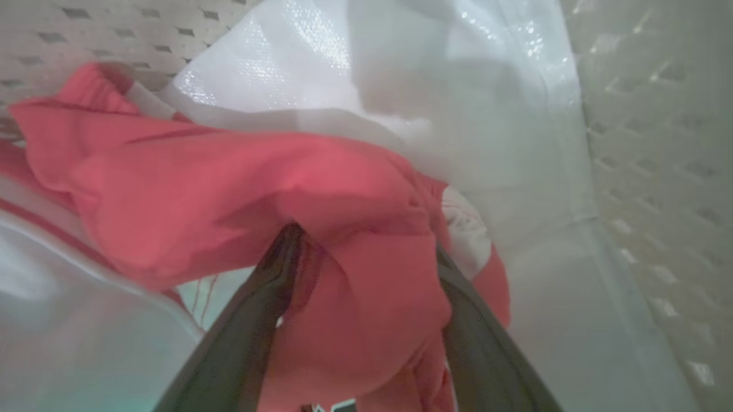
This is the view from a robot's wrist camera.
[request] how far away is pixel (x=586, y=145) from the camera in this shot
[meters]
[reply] 0.171 m
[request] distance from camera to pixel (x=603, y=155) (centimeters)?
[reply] 16.8 cm
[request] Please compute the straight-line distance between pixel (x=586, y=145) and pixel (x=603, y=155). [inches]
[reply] 0.5 in
